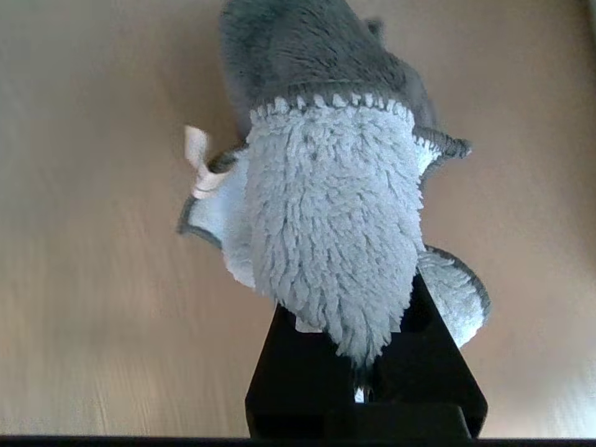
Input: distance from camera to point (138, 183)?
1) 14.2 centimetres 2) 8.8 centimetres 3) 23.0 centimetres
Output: 3
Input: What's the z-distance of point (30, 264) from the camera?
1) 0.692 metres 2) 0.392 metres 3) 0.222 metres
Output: 3
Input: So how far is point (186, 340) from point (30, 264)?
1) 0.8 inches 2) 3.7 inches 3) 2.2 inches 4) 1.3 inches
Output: 2
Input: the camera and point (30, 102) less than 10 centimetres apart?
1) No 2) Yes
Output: 1
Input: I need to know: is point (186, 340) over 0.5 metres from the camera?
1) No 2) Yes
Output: 1
